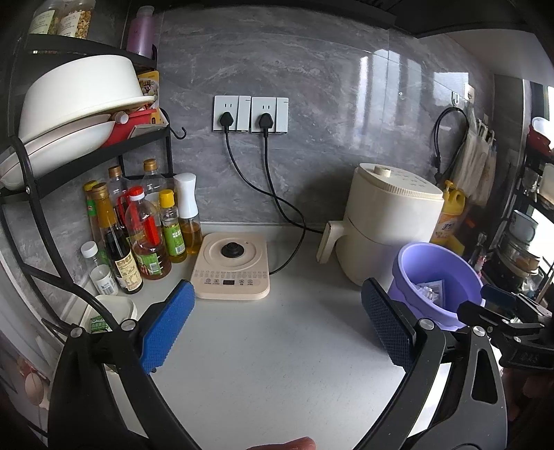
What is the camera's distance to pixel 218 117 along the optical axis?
0.436 m

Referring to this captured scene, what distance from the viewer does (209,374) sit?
26.6 centimetres

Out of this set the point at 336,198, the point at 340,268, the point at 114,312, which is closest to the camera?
the point at 114,312

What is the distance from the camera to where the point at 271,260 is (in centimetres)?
53.3

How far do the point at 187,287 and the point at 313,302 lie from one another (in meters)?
0.371

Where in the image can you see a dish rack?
(45, 230)

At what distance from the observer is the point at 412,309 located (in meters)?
0.239

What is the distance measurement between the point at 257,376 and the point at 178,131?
54.0 cm

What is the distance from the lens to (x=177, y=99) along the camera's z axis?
0.407 metres

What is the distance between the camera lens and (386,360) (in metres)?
0.290

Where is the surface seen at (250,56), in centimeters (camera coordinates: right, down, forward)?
(-6.0, -37.8, 37.7)

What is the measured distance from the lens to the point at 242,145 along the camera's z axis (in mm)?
484

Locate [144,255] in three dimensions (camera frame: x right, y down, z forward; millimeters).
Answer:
(-285, 72, 392)

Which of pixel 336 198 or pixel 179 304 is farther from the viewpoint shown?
pixel 336 198

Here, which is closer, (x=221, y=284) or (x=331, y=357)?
(x=331, y=357)

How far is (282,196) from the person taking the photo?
1.842 feet

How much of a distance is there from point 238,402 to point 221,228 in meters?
0.443

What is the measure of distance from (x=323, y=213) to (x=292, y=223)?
95 millimetres
